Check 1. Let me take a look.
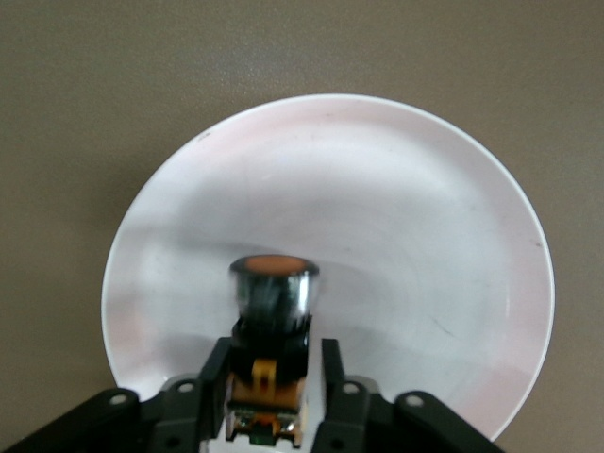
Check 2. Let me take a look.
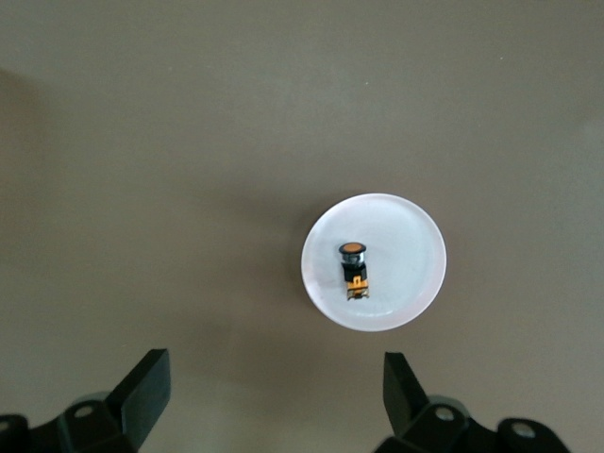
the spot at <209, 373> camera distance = 539 millimetres
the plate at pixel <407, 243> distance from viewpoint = 478 millimetres
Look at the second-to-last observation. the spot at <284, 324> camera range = 133 millimetres
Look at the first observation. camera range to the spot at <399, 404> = 107 millimetres
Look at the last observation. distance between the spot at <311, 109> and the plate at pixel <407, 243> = 211 millimetres
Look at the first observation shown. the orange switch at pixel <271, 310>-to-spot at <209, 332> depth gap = 33 millimetres
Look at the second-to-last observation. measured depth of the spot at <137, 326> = 158 millimetres
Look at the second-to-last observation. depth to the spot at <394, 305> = 165 millimetres
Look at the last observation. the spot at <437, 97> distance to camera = 444 millimetres
